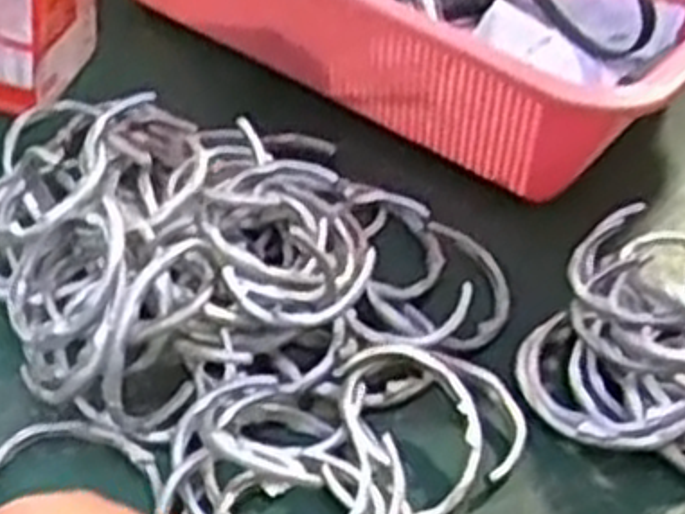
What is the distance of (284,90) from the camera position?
0.587 m

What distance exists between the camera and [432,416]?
1.492 ft

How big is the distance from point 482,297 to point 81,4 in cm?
22.6

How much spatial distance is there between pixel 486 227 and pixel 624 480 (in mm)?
128

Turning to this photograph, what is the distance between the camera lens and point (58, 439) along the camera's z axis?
0.427 m

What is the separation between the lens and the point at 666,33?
2.104ft

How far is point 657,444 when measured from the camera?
44.8cm

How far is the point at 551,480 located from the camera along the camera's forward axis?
1.482ft

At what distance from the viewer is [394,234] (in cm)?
53.0

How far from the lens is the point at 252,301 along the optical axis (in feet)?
1.447

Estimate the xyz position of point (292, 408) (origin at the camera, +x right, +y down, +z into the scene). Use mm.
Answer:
(-18, 54, 449)

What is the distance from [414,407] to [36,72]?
229 mm

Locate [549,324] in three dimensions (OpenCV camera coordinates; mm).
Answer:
(77, 25, 487)

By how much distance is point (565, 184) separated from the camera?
21.58 inches

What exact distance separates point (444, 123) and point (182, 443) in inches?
7.95

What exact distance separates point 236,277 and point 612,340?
13.7 cm

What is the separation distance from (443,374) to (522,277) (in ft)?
0.256

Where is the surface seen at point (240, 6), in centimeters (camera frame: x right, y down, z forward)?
(-4.7, -11.3, 57.6)
